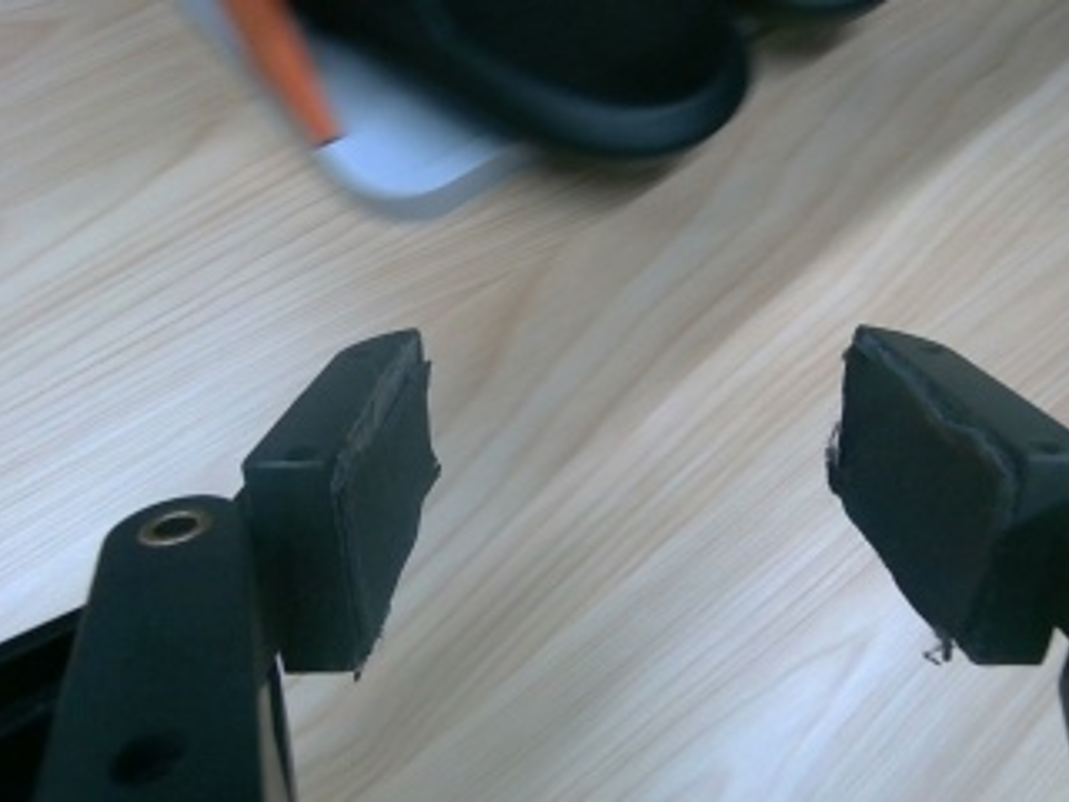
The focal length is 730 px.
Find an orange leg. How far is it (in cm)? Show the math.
Location: (282, 68)
Endpoints: (262, 78), (310, 54)
Size in pixels = sqrt((310 - 262)^2 + (78 - 54)^2) = 54 px
Physical size: about 1.4 cm
Distance from the camera = focal length * physical size / size in pixels = 730 * 1.4 / 54 = 18.9 cm
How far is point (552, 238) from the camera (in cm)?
21.7
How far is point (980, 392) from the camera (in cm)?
8.5
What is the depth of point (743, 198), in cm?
23.2
